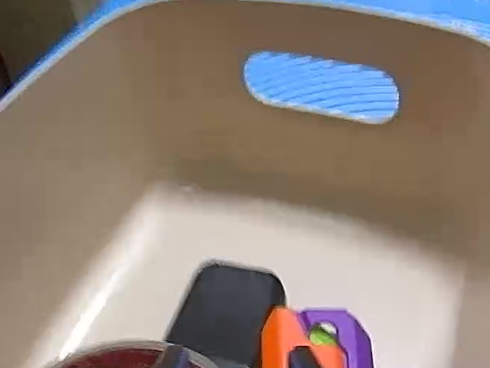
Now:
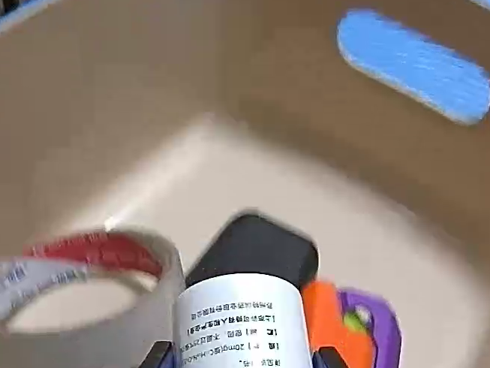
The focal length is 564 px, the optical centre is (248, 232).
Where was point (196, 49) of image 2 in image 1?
[124, 132]
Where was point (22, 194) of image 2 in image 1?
[3, 305]
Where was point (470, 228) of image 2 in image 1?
[420, 217]
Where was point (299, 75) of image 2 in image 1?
[224, 127]
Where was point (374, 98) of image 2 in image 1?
[296, 126]
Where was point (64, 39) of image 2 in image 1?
out of view
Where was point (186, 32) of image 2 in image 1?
[108, 120]
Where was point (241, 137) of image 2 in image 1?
[190, 198]
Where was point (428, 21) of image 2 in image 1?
[318, 42]
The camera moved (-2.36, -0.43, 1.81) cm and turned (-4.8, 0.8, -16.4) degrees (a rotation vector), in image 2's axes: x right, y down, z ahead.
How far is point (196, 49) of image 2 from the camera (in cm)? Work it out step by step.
Same point in image 1: (124, 132)
Lens distortion: too large to triangulate
Depth by eye: about 26.4 cm
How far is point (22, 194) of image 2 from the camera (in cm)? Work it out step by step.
Same point in image 1: (3, 305)
Lens distortion: too large to triangulate
Depth by eye: about 21.6 cm
